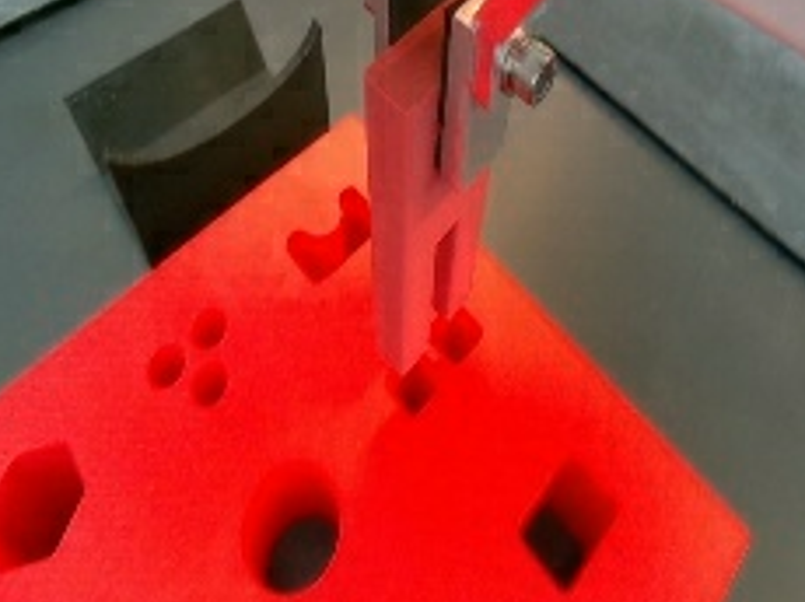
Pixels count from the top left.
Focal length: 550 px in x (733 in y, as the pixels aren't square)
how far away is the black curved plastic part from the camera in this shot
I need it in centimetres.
roughly 35.8 cm
